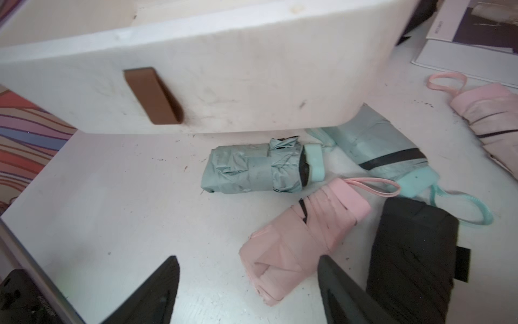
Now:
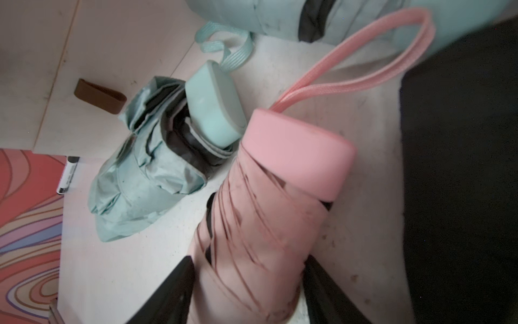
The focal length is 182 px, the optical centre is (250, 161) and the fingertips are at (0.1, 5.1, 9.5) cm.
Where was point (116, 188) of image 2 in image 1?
[246, 166]
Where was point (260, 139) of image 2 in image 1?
[341, 190]
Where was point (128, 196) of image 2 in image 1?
[251, 174]
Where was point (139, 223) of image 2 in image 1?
[235, 190]
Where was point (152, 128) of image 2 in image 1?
[290, 155]
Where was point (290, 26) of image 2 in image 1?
[360, 160]
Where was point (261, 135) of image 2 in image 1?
[342, 189]
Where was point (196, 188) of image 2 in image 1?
[289, 191]
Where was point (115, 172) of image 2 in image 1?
[247, 158]
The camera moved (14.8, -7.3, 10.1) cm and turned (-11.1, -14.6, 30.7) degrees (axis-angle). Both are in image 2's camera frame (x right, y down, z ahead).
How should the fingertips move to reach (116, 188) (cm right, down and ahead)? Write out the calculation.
Same point in image 1: (246, 166)
Lens distortion: small
Without the rotation = (246, 166) rotated by (11.1, 14.6, -30.7) degrees = (285, 120)
Parallax in x = 285 - 116 = 169 px
Pixels from centre = 285 - 250 = 35 px
Depth = (focal length * move right - pixels from centre * move ahead) / parallax = (182 * 14.8 - 35 * 10.1) / 169 = (2693.6 - 353.5) / 169 = 2340.1 / 169 = 13.8 cm
Right of the camera ≈ -10.1 cm
Down from the camera ≈ 1.9 cm
From the fingertips = (right, down, depth) - fingertips = (-10.1, 1.9, 13.8) - (0.1, 5.1, 9.5) = (-10.2, -3.2, 4.3) cm
Between the fingers? no
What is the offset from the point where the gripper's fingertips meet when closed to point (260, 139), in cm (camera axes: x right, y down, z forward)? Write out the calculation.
Same point in image 1: (341, 190)
Lens distortion: small
Without the rotation = (341, 190) rotated by (11.1, 14.6, -30.7) degrees = (402, 83)
Parallax in x = 402 - 260 = 142 px
Pixels from centre = 402 - 250 = 152 px
Depth = (focal length * move right - pixels from centre * move ahead) / parallax = (182 * 14.8 - 152 * 10.1) / 142 = (2693.6 - 1535.2) / 142 = 1158.4 / 142 = 8.2 cm
Right of the camera = (x - centre x) * depth / focal length = (260 - 250) * 8.2 / 182 = 0.5 cm
Down from the camera = (y - centre y) * depth / focal length = (139 - 161) * 8.2 / 182 = -1.0 cm
From the fingertips = (right, down, depth) - fingertips = (0.5, -1.0, 8.2) - (0.1, 5.1, 9.5) = (0.4, -6.1, -1.3) cm
Between the fingers? no
